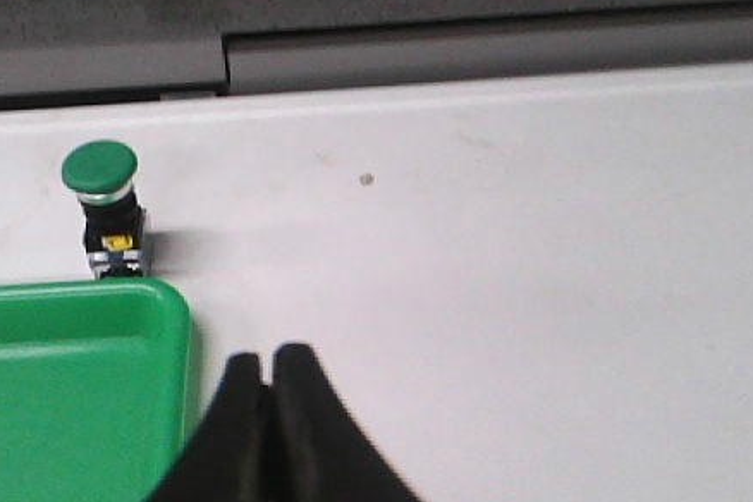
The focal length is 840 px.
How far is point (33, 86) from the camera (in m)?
0.588
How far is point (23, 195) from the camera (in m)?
0.529
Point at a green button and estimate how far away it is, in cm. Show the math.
Position in the image: (98, 167)
Endpoints: (62, 167), (136, 167)
Apparent size = 136 − 62 = 74 px
Real size ≈ 3.7 cm
Depth = focal length × real size ÷ apparent size = 840 × 3.7 ÷ 74 = 42.0 cm
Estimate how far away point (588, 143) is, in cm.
53.3
